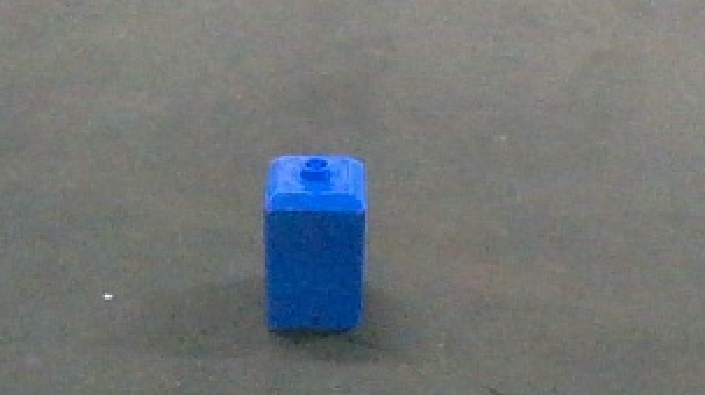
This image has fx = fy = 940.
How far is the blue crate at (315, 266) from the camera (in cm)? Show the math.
Real size ≈ 8.3 cm
Opposite edges: (315, 156), (315, 331)
Size in the image = 331 - 156 = 175 px
Depth = focal length * real size / size in the image = 940 * 8.3 / 175 = 44.6 cm
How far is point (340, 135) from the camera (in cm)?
64.1
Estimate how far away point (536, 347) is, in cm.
44.9
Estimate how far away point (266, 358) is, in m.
0.433
